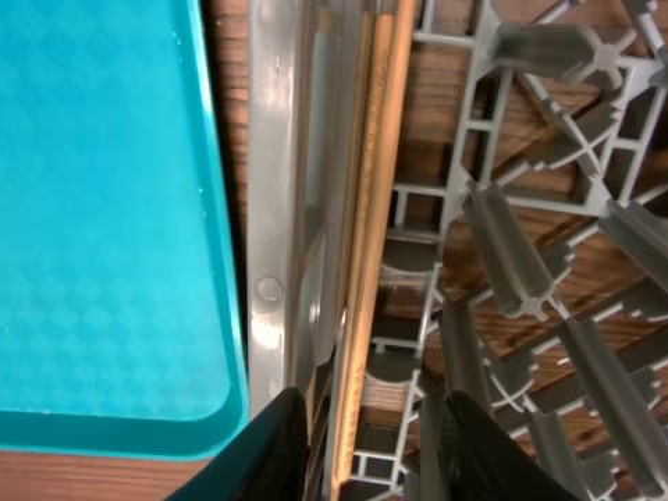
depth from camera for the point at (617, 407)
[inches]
Depth: 5.5 inches.
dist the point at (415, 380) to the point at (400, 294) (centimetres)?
Looks like 4.1 centimetres.
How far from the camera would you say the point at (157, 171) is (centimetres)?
It's 19.8 centimetres away.
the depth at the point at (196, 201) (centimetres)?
Maybe 20.1 centimetres.
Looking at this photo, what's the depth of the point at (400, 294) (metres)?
It's roughly 0.199 metres from the lens.
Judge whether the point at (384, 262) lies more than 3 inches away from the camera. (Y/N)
Y.
